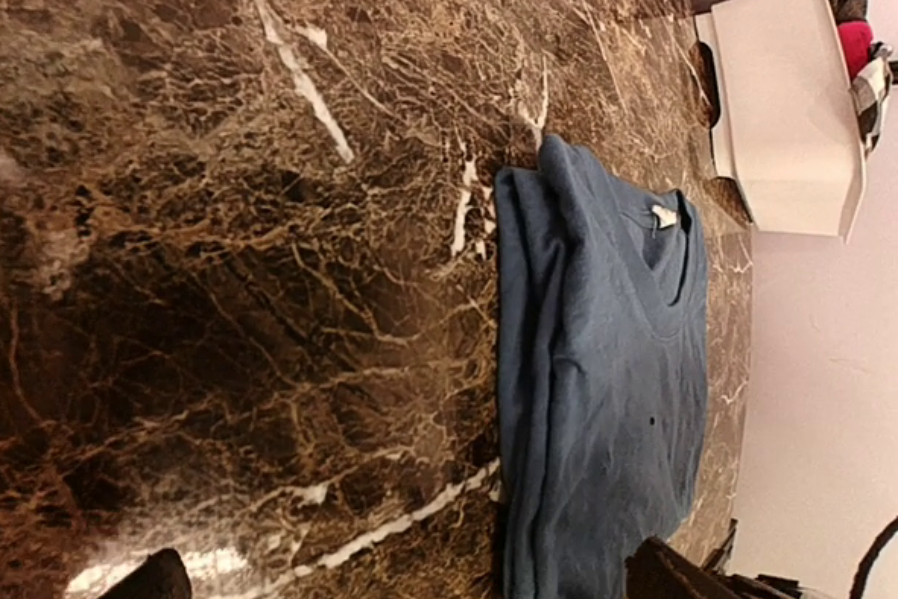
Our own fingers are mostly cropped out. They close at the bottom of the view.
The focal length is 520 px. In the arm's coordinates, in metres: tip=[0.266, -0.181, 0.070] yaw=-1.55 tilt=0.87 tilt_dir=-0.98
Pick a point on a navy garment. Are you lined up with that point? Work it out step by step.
Navy garment: at (602, 288)
Where the gripper would land if lowered vertically: (260, 503)
Offset right in the picture: about 0.130 m
Offset up in the picture: about 0.060 m
Picture right, in the arm's axes = (cos(yaw), sin(yaw)) = (cos(-1.55), sin(-1.55)) = (0.021, -1.000)
Picture up, in the arm's axes = (-sin(yaw), cos(yaw)) = (1.000, 0.021)
Move = offset right * picture right + offset up * picture up = 0.130 * (0.021, -1.000) + 0.060 * (1.000, 0.021) = (0.063, -0.129) m
Target = tip + move = (0.266, -0.181) + (0.063, -0.129) = (0.329, -0.310) m
Distance to move = sqrt(0.063^2 + (-0.129)^2) = 0.144 m
Lined up (within 0.02 m)? 0.144 >= 0.02, so no
